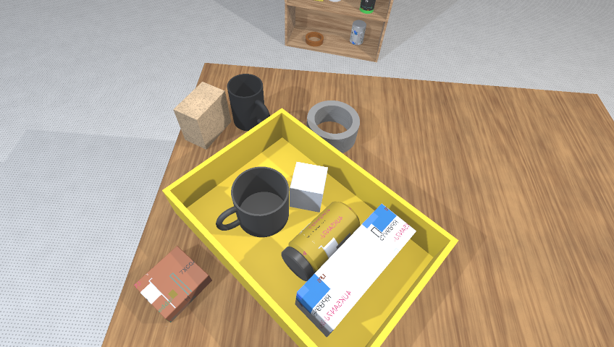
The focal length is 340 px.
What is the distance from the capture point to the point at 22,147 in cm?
138.7

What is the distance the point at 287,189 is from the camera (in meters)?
0.529

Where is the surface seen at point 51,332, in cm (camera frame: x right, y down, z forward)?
(-77.4, 48.0, 101.5)

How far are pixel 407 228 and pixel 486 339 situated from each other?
0.655 ft

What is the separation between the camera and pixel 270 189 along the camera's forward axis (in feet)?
1.971

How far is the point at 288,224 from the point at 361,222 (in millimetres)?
129

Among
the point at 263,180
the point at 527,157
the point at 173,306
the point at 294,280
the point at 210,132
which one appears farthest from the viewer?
the point at 527,157

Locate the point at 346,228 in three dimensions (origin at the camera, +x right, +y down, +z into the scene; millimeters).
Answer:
(61, 86, 521)

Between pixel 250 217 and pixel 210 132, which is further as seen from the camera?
pixel 210 132

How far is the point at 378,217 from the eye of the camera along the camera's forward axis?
0.514 meters

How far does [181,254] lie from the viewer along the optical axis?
20.39 inches

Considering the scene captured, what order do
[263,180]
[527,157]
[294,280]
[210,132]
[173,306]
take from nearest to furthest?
[173,306] < [294,280] < [263,180] < [210,132] < [527,157]

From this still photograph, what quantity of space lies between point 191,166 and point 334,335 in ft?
1.289

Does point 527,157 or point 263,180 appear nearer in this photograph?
point 263,180

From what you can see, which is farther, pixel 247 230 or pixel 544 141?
pixel 544 141

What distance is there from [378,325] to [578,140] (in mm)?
615

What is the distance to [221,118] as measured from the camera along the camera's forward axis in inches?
26.29

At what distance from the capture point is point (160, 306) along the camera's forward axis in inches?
18.68

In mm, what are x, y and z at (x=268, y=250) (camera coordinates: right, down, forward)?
(-63, 127, 554)

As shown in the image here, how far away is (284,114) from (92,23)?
185.8 centimetres

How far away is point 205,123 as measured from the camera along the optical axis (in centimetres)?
62.6

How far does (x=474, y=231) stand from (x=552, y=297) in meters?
0.146

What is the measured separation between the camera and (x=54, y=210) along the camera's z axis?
1.237 metres
